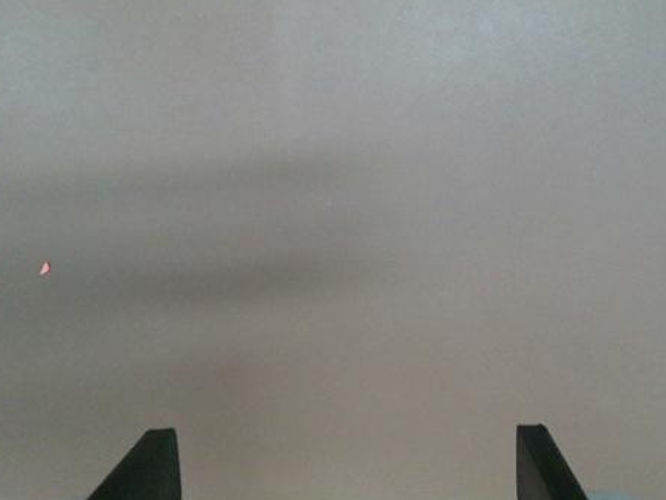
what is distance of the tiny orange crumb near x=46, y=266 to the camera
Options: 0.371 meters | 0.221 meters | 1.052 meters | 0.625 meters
0.625 meters
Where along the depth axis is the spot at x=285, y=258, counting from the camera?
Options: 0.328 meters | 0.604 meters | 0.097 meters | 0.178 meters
0.604 meters
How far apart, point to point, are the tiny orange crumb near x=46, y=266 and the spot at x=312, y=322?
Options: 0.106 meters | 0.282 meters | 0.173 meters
0.282 meters
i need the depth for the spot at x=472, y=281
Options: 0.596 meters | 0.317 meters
0.596 meters
